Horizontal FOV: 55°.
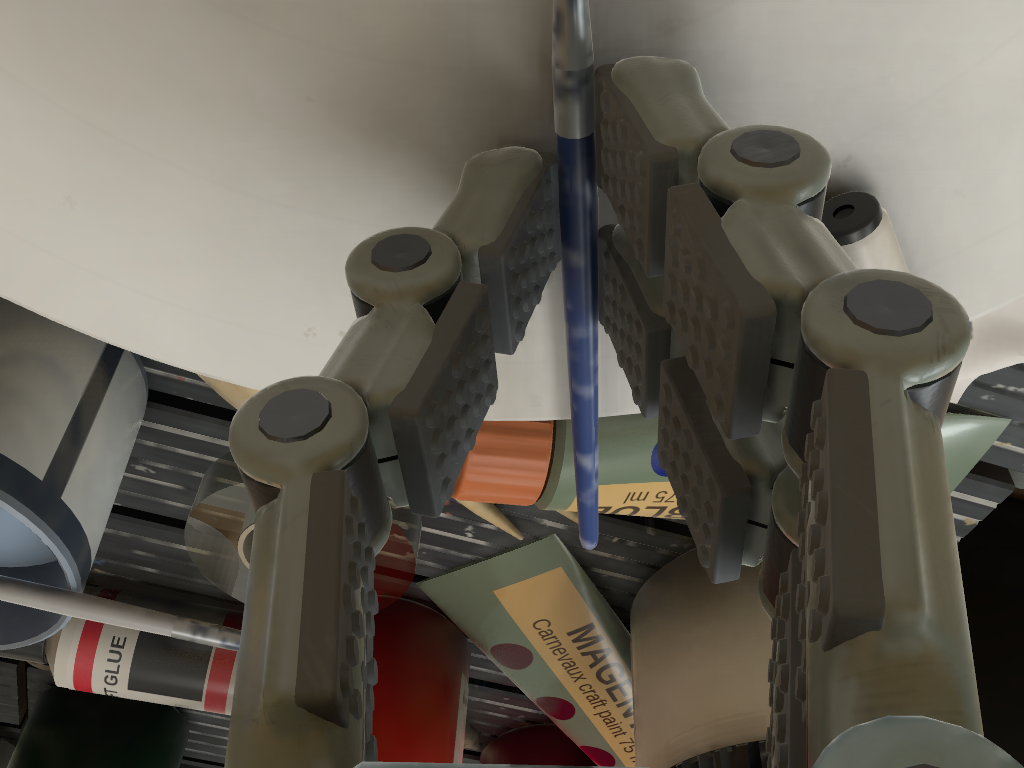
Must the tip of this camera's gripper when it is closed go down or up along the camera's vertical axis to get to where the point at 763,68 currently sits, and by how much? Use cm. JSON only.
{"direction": "up", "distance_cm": 2.2}

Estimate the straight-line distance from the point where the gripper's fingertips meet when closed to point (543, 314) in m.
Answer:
0.032

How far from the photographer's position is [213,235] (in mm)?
165

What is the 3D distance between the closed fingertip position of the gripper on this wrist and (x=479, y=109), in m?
0.024

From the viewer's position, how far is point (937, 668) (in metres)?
0.068

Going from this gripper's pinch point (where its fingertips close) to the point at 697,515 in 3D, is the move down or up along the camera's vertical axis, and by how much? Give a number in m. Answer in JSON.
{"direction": "down", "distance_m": 0.040}

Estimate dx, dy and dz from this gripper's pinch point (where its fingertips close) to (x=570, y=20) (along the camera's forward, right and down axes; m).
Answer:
(-0.018, -0.002, -0.024)

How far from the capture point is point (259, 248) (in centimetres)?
16.7

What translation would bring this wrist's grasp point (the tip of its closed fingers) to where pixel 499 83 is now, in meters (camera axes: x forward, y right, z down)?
(0.000, -0.012, -0.021)

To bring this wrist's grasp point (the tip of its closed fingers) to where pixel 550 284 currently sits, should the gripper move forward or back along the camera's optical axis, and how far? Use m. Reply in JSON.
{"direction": "forward", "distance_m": 0.025}

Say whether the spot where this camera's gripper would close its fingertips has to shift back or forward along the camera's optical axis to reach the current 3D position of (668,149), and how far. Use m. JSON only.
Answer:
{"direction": "back", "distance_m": 0.028}

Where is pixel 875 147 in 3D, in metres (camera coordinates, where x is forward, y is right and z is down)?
(0.148, 0.055, -0.036)

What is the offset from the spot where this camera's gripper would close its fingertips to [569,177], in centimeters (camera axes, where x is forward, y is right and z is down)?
(-0.3, -0.1, -0.7)

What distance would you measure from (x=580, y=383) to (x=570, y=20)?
2.52 inches

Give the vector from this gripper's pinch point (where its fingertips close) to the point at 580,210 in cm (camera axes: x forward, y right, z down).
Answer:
(0.1, 0.0, -0.3)

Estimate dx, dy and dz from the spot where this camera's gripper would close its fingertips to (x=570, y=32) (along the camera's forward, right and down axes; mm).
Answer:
(-17, -2, -22)

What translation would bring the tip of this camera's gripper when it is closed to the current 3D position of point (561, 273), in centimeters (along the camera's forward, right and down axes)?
(1.2, -0.2, 0.6)

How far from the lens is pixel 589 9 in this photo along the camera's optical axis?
0.418 ft
